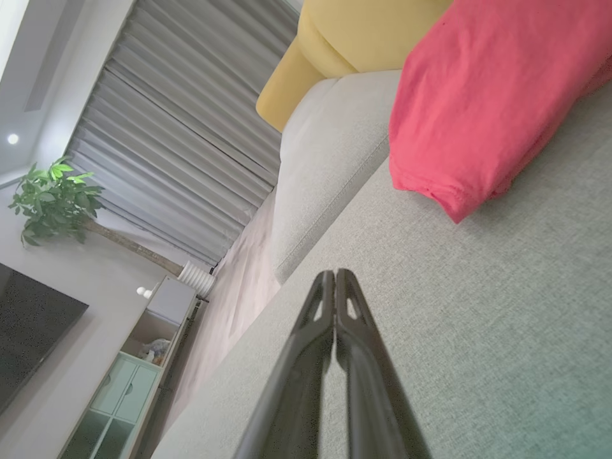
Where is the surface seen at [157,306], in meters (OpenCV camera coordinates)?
(-1.256, 0.659, 2.716)

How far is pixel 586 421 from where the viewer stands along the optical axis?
0.324 feet

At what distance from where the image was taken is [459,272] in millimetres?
182

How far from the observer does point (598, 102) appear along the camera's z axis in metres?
0.169

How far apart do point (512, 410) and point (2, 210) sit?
397.9 cm

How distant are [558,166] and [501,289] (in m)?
0.080

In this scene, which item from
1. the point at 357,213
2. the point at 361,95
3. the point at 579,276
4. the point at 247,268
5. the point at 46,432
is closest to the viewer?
the point at 579,276

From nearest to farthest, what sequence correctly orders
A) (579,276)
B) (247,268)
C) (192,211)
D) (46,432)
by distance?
(579,276) < (46,432) < (247,268) < (192,211)

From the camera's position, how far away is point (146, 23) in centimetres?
317.1

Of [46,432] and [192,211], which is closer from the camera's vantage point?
[46,432]

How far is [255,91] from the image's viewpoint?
342.7cm

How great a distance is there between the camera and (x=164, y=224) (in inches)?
156.33

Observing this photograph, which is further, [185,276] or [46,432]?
[185,276]

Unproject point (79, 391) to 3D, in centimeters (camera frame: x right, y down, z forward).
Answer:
(-151.5, 108.4, 209.6)

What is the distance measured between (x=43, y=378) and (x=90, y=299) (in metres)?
0.806

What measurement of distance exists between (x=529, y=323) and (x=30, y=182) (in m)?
3.770

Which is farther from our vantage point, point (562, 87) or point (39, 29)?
point (39, 29)

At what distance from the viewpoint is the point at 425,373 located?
0.163 metres

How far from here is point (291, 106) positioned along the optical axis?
2.787 metres

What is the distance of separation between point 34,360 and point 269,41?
3258 mm

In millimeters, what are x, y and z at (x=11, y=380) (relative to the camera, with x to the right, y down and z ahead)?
(-1750, 897, 1862)

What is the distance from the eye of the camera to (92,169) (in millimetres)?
3694

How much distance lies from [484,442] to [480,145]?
0.160m
